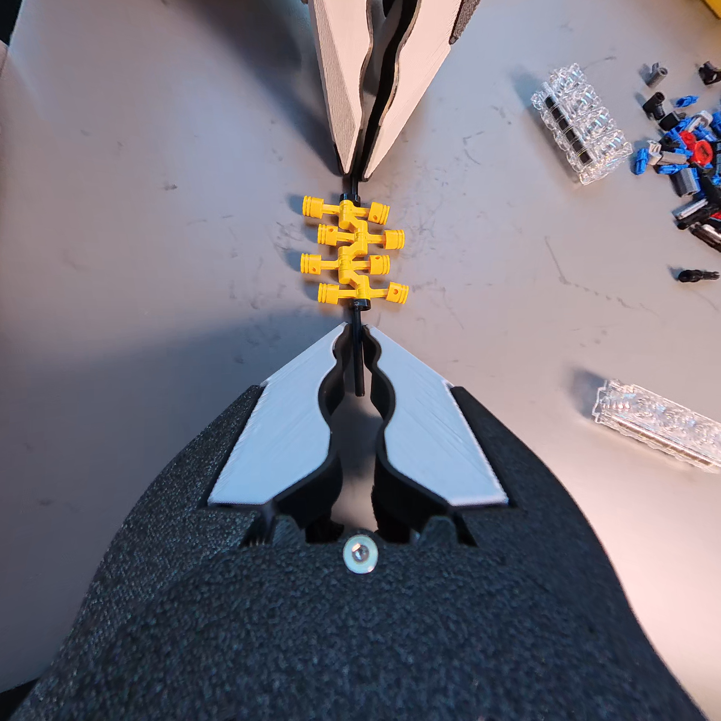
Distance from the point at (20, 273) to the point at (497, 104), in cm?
27.7 centimeters.
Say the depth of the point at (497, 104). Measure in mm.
191 millimeters.
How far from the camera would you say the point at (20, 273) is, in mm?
141 millimeters.
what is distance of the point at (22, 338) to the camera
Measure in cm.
13.6 centimeters.
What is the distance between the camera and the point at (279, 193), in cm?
16.3 centimeters.
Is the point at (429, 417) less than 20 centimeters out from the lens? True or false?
True.
